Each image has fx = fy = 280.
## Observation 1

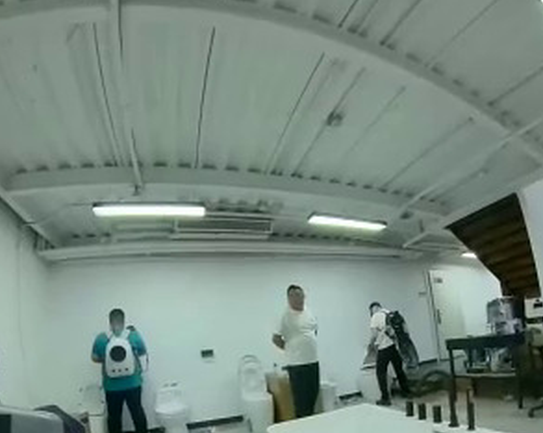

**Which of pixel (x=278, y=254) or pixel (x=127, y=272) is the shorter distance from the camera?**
Pixel (x=127, y=272).

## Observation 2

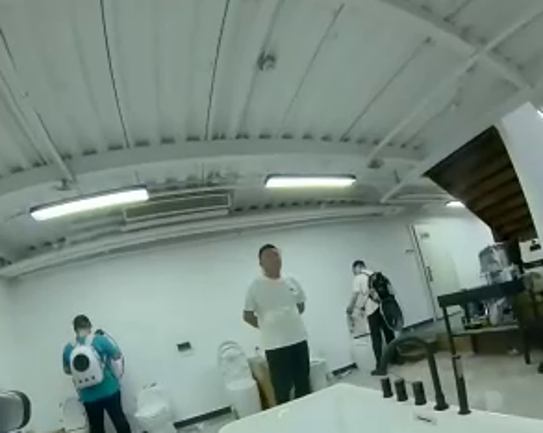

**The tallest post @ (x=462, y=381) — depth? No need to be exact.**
0.6 m.

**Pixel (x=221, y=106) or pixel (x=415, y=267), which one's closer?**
Pixel (x=221, y=106).

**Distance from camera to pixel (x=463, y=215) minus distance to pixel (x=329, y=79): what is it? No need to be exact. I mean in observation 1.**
1.6 m.

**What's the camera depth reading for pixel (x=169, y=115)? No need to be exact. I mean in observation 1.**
2.4 m.

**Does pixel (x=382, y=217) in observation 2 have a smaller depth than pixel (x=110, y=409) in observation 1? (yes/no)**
No.

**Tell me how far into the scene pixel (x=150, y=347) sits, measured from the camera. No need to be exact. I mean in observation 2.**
3.5 m.

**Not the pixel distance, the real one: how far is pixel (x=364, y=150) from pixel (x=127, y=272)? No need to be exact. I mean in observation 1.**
3.6 m.

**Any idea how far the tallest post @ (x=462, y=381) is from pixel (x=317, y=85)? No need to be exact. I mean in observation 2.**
2.6 m.

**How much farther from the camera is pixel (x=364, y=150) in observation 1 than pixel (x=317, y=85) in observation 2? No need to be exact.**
0.4 m.

